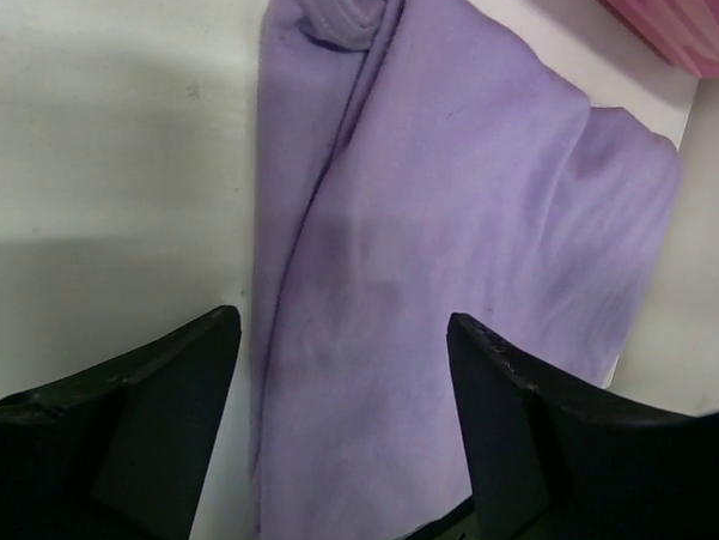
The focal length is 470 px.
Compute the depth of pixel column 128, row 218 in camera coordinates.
123 mm
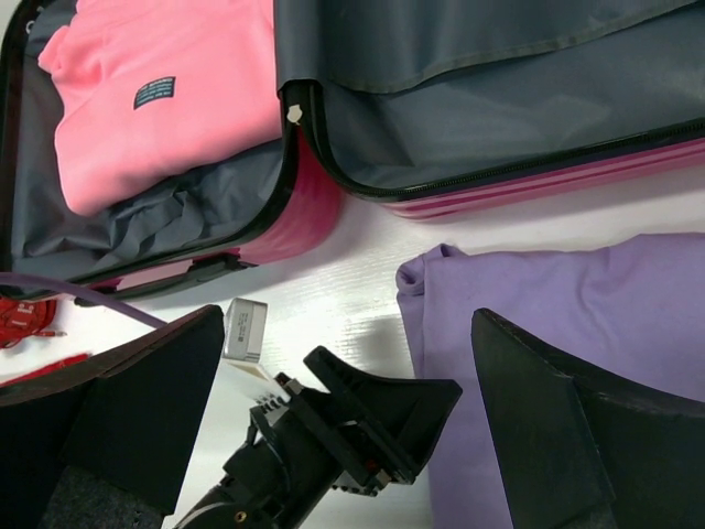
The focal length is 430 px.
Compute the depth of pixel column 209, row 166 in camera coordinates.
484 mm
